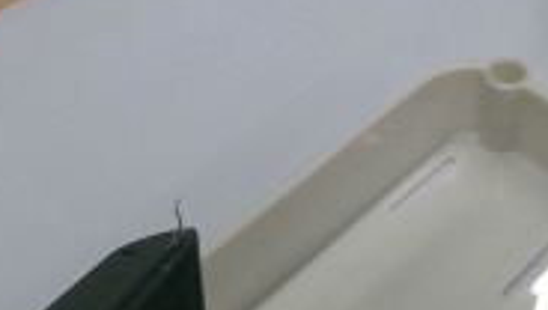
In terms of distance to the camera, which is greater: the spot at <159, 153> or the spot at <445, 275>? The spot at <159, 153> is further away.
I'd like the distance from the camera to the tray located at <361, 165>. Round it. The depth is 24 cm.
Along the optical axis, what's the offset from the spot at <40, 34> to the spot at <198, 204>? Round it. Looks like -9 cm.
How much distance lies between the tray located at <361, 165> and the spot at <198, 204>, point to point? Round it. Roughly 7 cm.
